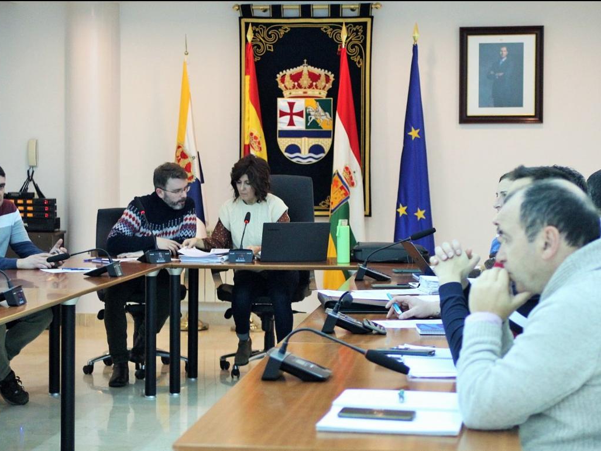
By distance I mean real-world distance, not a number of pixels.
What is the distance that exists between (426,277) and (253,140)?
321 cm

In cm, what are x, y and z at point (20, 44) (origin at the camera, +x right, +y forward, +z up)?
(-218, 642, 141)

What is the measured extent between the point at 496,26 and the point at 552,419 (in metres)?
5.01

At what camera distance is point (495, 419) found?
1.40 meters

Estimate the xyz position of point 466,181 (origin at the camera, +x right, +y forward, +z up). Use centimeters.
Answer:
(122, 613, 32)

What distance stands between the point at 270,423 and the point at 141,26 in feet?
17.5

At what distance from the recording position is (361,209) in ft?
19.7

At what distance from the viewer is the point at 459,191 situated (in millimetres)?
6141

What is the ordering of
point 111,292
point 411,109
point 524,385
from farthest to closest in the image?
point 411,109, point 111,292, point 524,385

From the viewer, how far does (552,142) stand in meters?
6.02

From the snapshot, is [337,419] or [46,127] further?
[46,127]

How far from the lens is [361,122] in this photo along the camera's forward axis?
6.10 m

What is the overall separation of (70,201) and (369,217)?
89.0 inches

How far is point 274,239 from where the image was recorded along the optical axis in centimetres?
433

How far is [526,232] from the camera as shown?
1.46 metres

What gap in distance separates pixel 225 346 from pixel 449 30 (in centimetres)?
279

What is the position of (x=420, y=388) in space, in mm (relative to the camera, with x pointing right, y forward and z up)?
(249, 1732, -338)

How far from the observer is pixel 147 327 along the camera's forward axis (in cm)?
426

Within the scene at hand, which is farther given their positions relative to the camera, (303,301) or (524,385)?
(303,301)

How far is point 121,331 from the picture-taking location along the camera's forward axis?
461 centimetres

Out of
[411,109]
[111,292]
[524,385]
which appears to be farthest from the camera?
[411,109]

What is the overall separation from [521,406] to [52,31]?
5.81 metres

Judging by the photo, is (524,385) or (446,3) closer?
(524,385)
